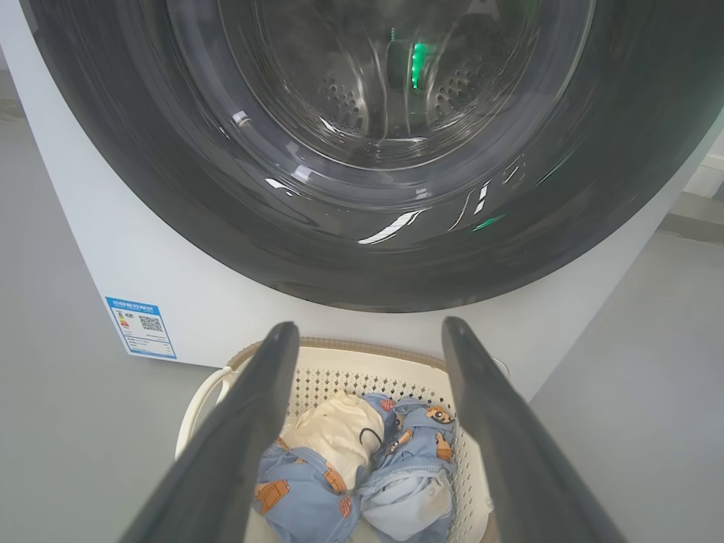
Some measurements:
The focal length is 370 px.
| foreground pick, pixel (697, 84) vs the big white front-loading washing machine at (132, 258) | pixel (697, 84) |
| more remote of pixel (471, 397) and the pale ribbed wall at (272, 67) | No pale ribbed wall in this image |
